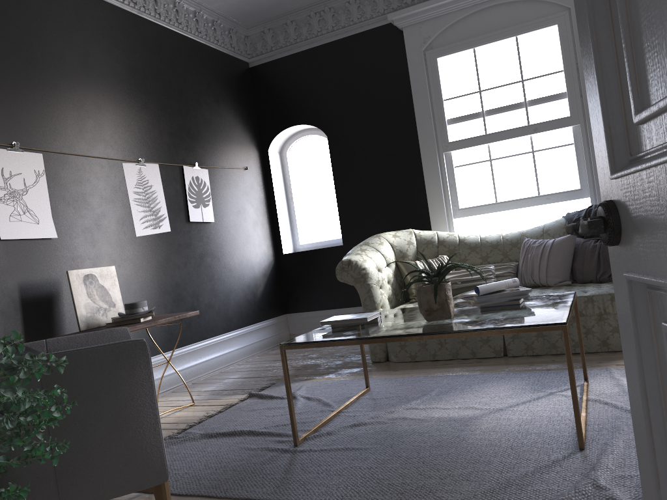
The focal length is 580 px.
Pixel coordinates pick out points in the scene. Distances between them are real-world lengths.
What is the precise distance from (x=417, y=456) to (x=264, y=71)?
18.6ft

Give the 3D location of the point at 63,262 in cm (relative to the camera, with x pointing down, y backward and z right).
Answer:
(1, -441, -206)

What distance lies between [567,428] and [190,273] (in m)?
3.95

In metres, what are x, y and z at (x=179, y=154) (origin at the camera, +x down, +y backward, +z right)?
(-1.08, -5.81, -1.55)

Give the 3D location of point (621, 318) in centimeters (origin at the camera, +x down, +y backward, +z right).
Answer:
(10, -102, 51)

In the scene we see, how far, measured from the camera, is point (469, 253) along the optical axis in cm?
558

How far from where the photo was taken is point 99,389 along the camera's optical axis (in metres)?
2.04

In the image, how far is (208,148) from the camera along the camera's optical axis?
6.27 metres

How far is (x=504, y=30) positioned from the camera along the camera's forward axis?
586 cm

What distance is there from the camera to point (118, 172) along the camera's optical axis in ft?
16.5

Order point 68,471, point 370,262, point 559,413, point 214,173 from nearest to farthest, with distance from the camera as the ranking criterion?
point 68,471 → point 559,413 → point 370,262 → point 214,173

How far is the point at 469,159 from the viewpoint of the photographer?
243 inches

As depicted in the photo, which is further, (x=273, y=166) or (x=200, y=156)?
(x=273, y=166)

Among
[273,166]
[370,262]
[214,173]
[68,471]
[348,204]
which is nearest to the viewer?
[68,471]

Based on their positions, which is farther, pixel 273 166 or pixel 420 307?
pixel 273 166

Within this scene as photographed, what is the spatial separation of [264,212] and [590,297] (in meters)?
4.07

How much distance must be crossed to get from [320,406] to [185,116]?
357 centimetres

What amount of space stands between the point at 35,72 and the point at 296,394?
313 centimetres

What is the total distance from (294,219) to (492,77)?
297 cm

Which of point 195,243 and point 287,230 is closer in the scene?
point 195,243

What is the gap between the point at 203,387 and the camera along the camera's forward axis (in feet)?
16.6

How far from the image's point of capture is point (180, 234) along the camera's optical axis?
18.6 feet

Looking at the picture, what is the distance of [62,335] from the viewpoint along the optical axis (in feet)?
13.1
